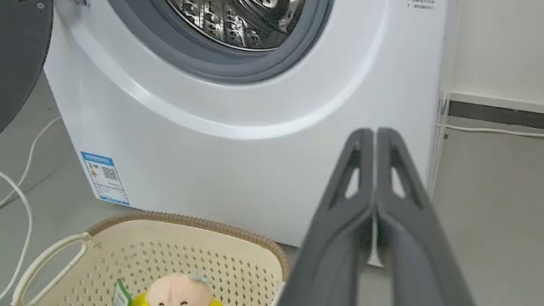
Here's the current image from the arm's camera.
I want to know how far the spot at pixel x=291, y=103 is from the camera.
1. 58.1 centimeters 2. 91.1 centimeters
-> 1. 58.1 centimeters
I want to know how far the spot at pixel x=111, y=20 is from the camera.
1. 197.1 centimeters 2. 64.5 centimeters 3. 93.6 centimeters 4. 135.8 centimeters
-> 2. 64.5 centimeters
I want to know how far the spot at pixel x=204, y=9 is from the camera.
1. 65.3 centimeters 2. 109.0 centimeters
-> 1. 65.3 centimeters
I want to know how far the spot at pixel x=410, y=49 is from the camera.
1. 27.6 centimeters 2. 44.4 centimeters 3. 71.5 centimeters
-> 2. 44.4 centimeters
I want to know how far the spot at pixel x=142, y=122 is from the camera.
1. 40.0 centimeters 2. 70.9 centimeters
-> 2. 70.9 centimeters
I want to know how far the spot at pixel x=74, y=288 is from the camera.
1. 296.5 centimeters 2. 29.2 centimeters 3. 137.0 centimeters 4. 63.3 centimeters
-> 4. 63.3 centimeters
